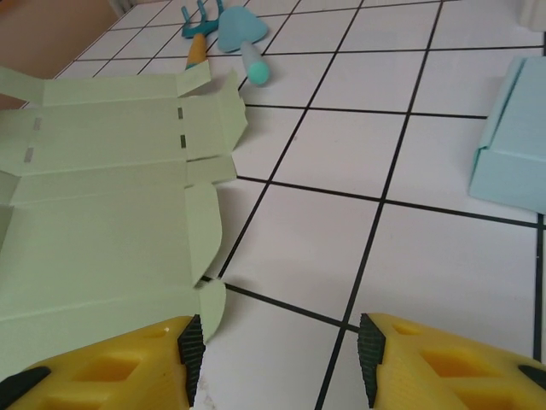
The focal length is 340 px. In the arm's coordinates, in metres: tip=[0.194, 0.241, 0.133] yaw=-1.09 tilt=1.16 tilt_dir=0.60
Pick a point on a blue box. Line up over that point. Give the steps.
Blue box: at (516, 137)
Where the gripper would land: (343, 406)
Gap right in the image ≈ 0.133 m
Gap up in the image ≈ 0.134 m
Image right, in the arm's axes = (cos(yaw), sin(yaw)) = (cos(-1.09), sin(-1.09)) = (0.462, -0.887)
Image up, in the arm's axes = (-sin(yaw), cos(yaw)) = (0.887, 0.462)
Move = gap right × image right + gap up × image up = 0.133 × (0.462, -0.887) + 0.134 × (0.887, 0.462) = (0.180, -0.056) m
New position = tip + move = (0.194, 0.241) + (0.180, -0.056) = (0.374, 0.185) m
Length of the move = √(0.180² + (-0.056)²) = 0.189 m
Lined up already (within 0.02 m)? 0.189 ≥ 0.02, so no
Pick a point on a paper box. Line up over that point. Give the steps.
Paper box: at (102, 213)
Where the gripper would land: (343, 406)
Gap right in the image ≈ -0.177 m
Gap up in the image ≈ 0.147 m
Image right, in the arm's axes = (cos(yaw), sin(yaw)) = (cos(-1.09), sin(-1.09)) = (0.462, -0.887)
Image up, in the arm's axes = (-sin(yaw), cos(yaw)) = (0.887, 0.462)
Move = gap right × image right + gap up × image up = -0.177 × (0.462, -0.887) + 0.147 × (0.887, 0.462) = (0.049, 0.225) m
New position = tip + move = (0.194, 0.241) + (0.049, 0.225) = (0.243, 0.466) m
Length of the move = √(0.049² + 0.225²) = 0.230 m
Lined up already (within 0.02 m)? 0.230 ≥ 0.02, so no
